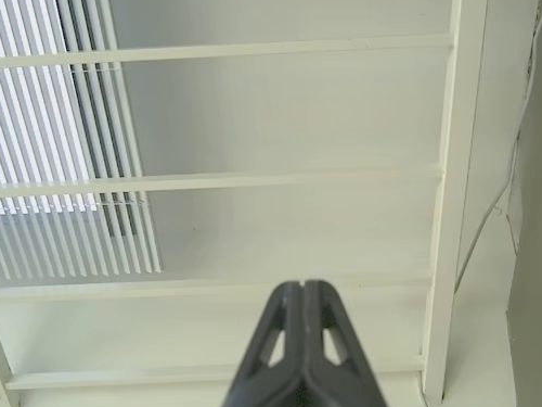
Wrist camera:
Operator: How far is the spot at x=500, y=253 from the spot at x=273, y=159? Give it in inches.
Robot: Approximately 20.0 inches
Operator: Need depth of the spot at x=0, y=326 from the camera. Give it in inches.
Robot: Approximately 42.7 inches
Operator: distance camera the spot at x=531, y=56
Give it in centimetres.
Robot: Approximately 90.8 centimetres
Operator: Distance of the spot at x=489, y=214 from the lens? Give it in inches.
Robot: Approximately 42.9 inches
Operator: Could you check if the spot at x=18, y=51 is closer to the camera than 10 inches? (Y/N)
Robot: N
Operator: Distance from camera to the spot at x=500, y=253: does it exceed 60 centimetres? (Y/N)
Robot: Y
